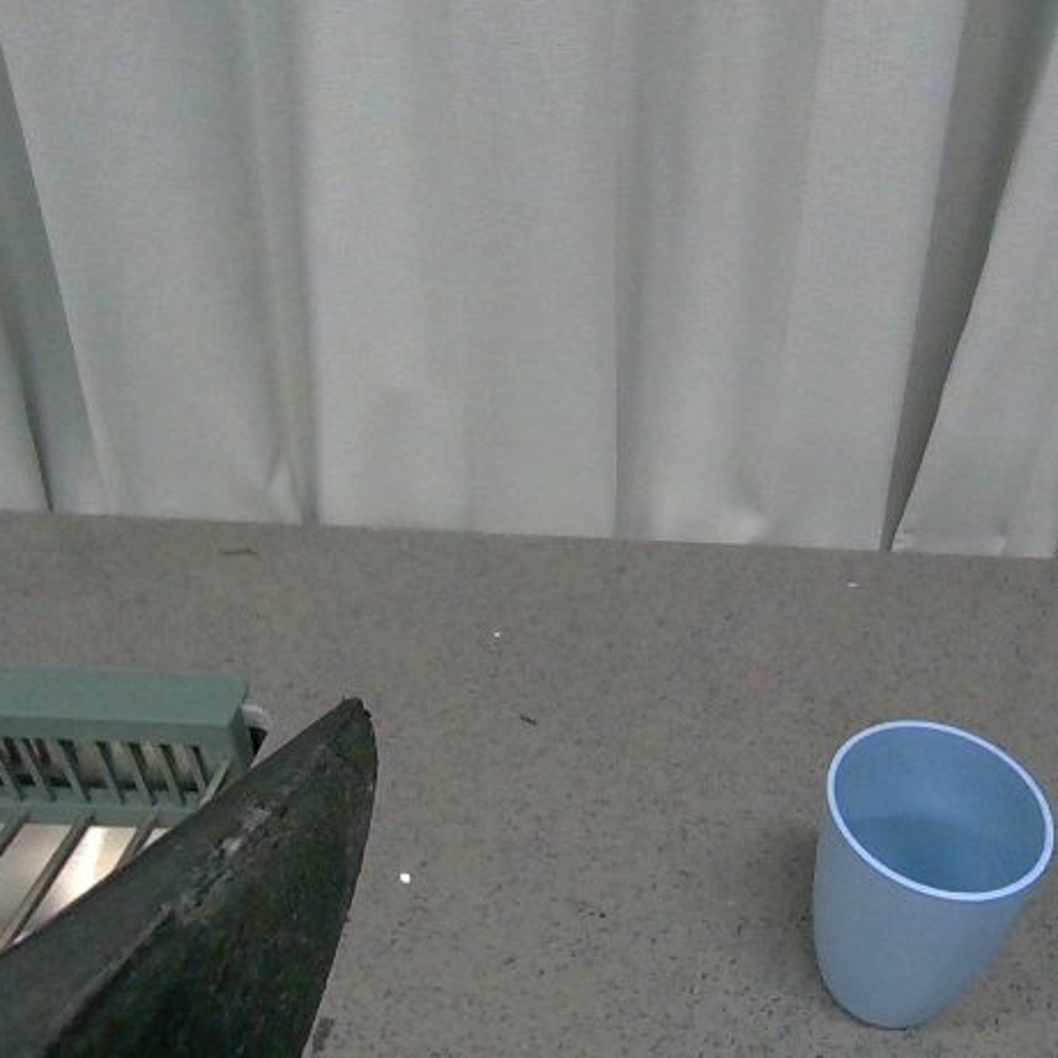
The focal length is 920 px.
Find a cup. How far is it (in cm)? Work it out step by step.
Pixel: (934, 849)
Edge pixels: (913, 1023), (951, 727)
Size in the image = √((951 - 913)² + (1023 - 727)²) = 298 px
Real size ≈ 11.3 cm
Depth = focal length · real size / size in the image = 920 · 11.3 / 298 = 34.9 cm
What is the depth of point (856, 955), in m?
0.332
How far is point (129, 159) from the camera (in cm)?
50.9
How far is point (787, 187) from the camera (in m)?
0.512
